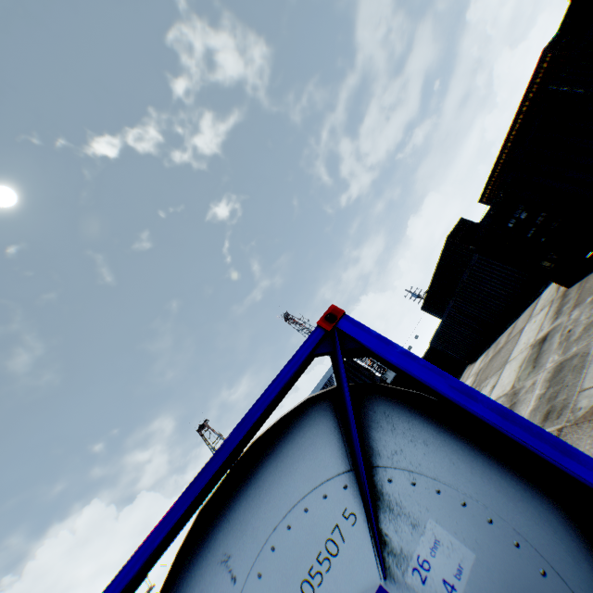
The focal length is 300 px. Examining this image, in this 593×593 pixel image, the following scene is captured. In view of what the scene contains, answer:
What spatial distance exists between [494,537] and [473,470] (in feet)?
1.07

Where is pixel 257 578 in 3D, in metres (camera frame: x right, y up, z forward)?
(-0.23, -1.61, 1.70)

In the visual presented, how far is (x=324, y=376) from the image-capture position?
317cm

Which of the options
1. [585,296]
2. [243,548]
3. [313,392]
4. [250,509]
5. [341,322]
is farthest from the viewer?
[585,296]

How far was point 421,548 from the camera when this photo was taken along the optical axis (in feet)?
5.24

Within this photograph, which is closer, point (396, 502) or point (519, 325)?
point (396, 502)

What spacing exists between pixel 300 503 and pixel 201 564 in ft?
2.38

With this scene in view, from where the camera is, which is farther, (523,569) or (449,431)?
(449,431)

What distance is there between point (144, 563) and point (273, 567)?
30.9 inches

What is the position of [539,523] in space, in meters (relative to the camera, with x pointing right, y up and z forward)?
(1.36, -1.26, 1.65)

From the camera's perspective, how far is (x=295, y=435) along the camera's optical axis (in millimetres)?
2158

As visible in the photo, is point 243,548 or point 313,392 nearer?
point 243,548

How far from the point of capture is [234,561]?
179 centimetres

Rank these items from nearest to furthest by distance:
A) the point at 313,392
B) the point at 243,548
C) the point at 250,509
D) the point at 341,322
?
the point at 243,548 → the point at 250,509 → the point at 341,322 → the point at 313,392

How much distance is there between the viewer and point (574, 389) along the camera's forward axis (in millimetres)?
5266

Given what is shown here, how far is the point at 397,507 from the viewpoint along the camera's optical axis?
173 centimetres

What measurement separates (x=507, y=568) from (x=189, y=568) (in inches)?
71.6

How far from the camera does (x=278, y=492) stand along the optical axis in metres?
1.94

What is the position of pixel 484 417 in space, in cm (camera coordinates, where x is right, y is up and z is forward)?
(118, -76, 186)

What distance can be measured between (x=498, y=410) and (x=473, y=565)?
827 millimetres

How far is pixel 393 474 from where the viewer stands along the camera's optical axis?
1.85 meters

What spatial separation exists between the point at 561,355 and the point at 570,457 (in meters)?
6.68

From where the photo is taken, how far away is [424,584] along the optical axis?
1.51 meters
